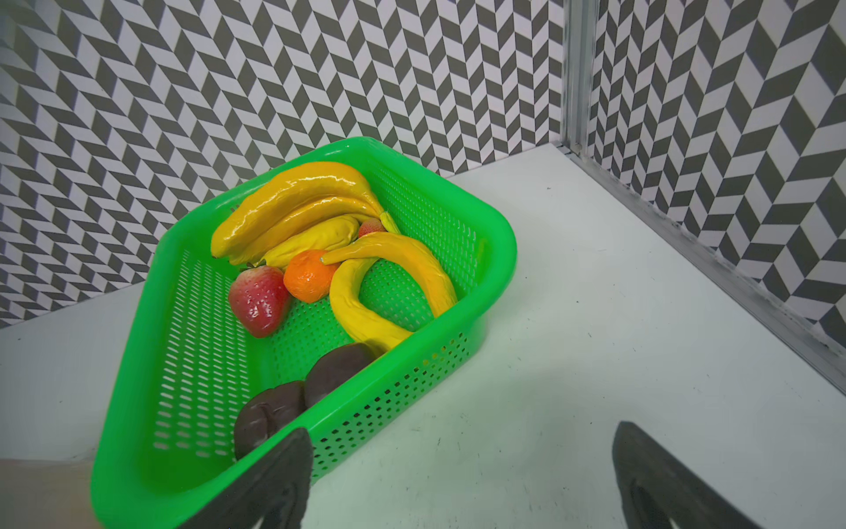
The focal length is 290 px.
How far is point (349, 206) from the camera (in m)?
0.355
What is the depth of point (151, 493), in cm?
14.2
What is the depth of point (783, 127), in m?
0.228
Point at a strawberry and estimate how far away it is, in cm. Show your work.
Pixel: (259, 300)
Edge pixels: (249, 270), (273, 332)
Span in pixels = sqrt((273 - 249)^2 + (332 - 270)^2) = 66 px
Actual span: about 6.8 cm
Depth = focal length * actual span / span in pixels = 290 * 6.8 / 66 = 29.9 cm
